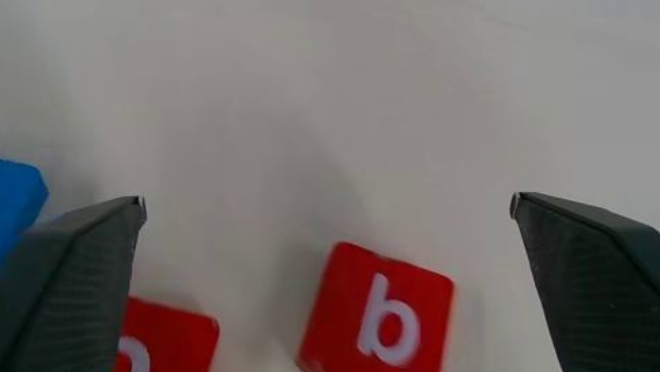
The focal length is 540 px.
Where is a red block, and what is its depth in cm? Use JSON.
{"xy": [376, 333], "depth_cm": 11.9}
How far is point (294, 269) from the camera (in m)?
0.132
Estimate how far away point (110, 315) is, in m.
0.086
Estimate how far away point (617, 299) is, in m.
0.071
